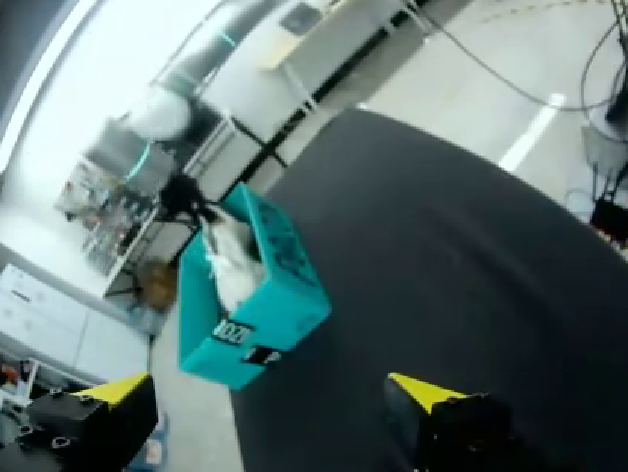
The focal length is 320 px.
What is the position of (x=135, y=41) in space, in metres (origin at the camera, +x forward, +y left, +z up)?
(2.233, 1.561, 1.856)

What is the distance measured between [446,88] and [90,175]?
334.4cm

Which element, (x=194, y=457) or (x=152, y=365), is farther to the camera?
(x=152, y=365)

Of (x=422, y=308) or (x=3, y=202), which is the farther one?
(x=3, y=202)

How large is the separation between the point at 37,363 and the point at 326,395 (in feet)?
9.326

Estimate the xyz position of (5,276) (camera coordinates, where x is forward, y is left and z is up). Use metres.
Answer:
(1.989, 2.942, -0.337)

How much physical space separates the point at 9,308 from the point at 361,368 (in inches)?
122.88

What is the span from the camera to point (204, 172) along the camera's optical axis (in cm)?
319.1

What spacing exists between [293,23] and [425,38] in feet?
3.944

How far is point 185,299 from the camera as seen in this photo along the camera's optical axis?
0.723m

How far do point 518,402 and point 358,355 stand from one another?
268mm

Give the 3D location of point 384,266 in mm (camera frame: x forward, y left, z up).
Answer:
(555, -125, -52)

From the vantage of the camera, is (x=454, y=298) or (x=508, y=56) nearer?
(x=454, y=298)

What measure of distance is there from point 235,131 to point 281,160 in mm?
561

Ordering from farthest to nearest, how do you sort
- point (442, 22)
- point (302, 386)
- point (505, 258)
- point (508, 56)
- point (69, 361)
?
point (442, 22), point (69, 361), point (508, 56), point (302, 386), point (505, 258)

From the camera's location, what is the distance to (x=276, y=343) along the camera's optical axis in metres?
0.575

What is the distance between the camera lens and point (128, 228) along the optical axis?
291.8cm

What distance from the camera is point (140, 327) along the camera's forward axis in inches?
116.88

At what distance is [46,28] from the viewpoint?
1556 millimetres

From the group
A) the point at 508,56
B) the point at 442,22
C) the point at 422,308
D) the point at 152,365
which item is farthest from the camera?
the point at 152,365

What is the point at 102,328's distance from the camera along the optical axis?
265.0cm

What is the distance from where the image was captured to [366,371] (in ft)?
1.522

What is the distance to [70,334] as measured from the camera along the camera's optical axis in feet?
7.431
